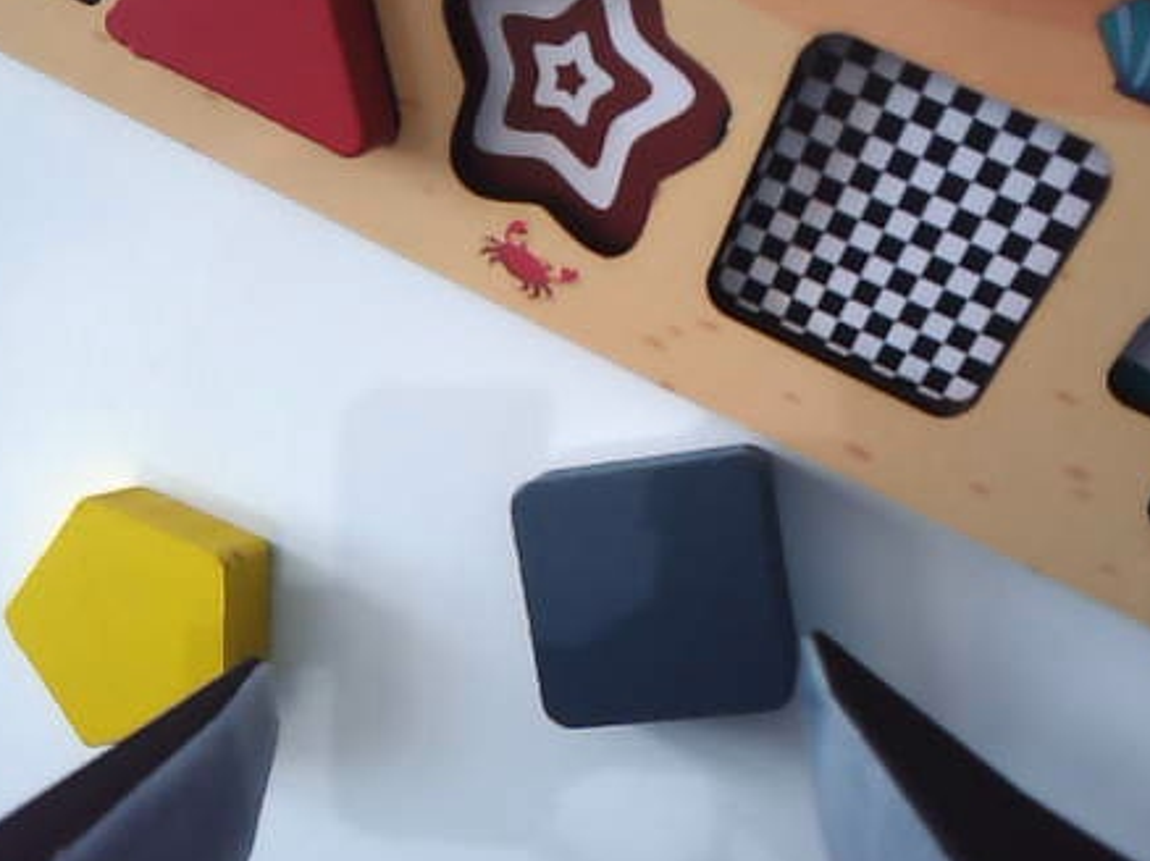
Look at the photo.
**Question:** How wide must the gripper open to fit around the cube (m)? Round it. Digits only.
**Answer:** 0.03

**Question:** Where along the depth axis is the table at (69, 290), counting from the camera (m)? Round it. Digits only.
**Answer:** 0.17

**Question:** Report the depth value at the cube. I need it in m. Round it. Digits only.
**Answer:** 0.14

